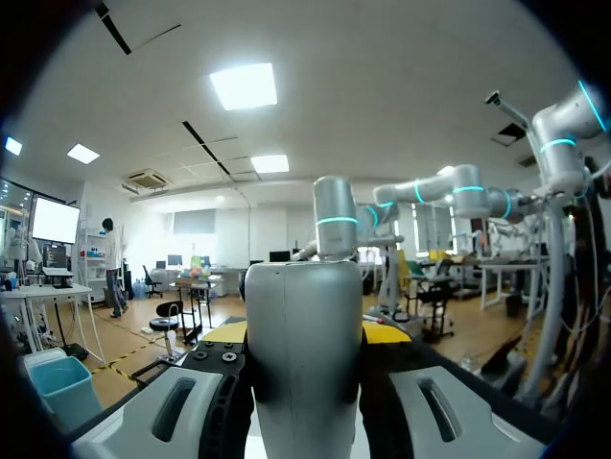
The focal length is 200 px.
At what distance from the camera does the point at x=444, y=261 appear (m)?

2.54 m

How distant is the point at x=225, y=207 from the point at x=379, y=240 (m)?

4.18 m

What distance separates the point at x=198, y=317 from the camera (m)?

2.61 m

I want to know how far the point at x=470, y=284 is from the camera. Use m.

3.39 m

Estimate depth: the point at x=297, y=120. Use m.

2.27 m

How far back from the lens is the point at x=379, y=240 (m)?

2.01 m

Looking at this photo, what's the depth of the point at x=324, y=132 (m)?

2.56 m

